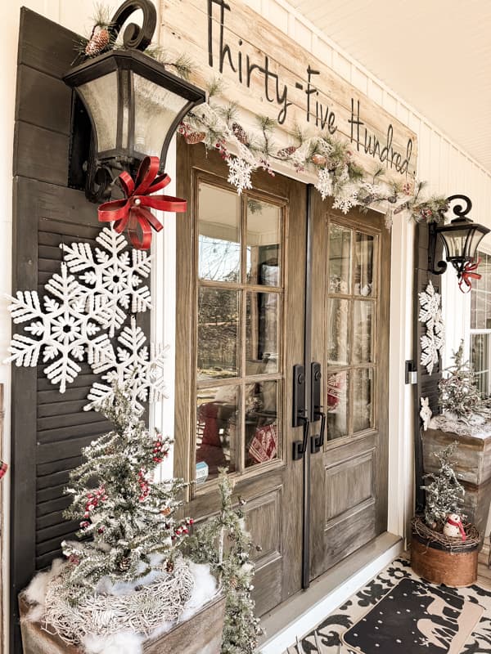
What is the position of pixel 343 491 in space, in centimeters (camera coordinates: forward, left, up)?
(262, -56, -94)

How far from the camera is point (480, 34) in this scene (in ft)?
7.33

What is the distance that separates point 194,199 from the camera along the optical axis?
178cm

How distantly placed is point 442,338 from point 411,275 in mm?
564

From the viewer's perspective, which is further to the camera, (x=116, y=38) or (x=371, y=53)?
(x=371, y=53)

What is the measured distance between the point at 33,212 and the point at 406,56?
2177 mm

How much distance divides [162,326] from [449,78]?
7.50 feet

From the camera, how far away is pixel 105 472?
111cm

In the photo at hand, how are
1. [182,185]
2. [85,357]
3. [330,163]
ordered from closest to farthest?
1. [85,357]
2. [182,185]
3. [330,163]

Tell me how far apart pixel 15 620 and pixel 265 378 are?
1267mm

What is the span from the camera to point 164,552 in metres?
1.10

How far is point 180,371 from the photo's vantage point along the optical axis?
1705 millimetres

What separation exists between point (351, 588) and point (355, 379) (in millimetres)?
1126

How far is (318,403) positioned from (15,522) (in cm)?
156

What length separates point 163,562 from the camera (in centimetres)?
116

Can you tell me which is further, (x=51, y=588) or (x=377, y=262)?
(x=377, y=262)

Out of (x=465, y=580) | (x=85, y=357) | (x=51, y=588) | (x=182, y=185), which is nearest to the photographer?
(x=51, y=588)

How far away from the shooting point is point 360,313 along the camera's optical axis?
2771mm

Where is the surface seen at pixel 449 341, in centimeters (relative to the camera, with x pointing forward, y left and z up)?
(347, -154, -11)

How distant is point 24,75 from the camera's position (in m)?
1.17

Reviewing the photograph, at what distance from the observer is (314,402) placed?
2.38 metres

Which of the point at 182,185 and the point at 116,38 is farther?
the point at 182,185

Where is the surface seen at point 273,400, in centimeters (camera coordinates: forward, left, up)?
(218, -13, -35)
